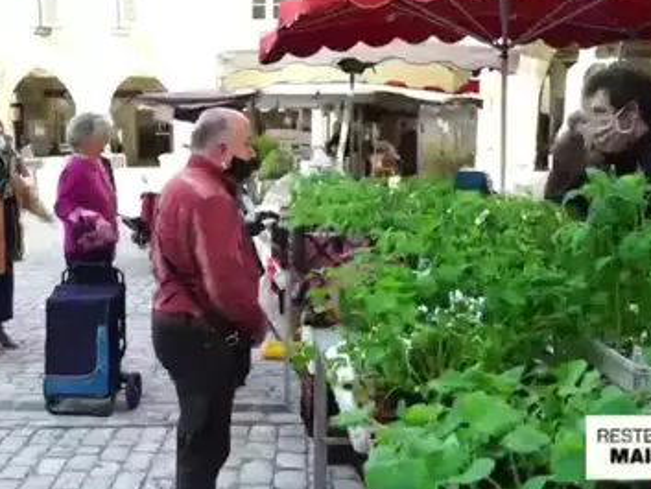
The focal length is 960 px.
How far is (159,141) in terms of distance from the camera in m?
32.7

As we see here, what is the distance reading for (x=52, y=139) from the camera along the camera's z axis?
32.9m

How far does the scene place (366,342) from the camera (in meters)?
2.51

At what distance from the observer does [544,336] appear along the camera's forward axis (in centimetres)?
235

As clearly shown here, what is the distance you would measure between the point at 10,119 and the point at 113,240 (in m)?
23.5

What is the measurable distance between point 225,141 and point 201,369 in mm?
837

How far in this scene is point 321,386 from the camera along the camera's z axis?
384cm

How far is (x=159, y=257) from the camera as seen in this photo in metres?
3.51

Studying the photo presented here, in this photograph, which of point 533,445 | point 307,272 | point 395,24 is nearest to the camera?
point 533,445

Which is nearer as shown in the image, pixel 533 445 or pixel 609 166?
pixel 533 445

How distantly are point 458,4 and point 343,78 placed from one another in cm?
1575

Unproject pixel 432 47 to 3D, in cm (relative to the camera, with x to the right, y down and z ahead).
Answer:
(83, -154, 762)

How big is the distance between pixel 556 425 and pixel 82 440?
158 inches

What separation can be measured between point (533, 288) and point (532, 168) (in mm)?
18144

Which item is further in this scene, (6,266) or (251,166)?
(6,266)

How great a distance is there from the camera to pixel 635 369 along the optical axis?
2.07 m

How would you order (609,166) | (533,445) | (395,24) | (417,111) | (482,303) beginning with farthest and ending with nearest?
(417,111) → (395,24) → (609,166) → (482,303) → (533,445)

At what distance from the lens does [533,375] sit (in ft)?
6.89

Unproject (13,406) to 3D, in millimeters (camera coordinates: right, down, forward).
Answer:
(-1864, 972, 5640)

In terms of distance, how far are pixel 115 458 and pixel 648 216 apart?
3.20 metres

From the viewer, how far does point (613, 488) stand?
4.25ft

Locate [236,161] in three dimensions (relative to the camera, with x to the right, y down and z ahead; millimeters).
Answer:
(-334, -312, 3619)
